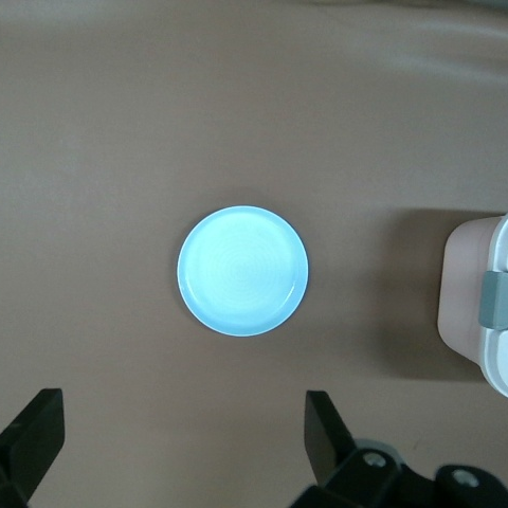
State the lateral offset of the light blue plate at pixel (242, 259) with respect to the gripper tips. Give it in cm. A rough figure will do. 6cm to the right
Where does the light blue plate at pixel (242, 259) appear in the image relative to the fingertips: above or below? above
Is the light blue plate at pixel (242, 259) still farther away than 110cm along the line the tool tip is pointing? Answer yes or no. no
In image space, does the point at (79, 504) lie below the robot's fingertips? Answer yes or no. yes
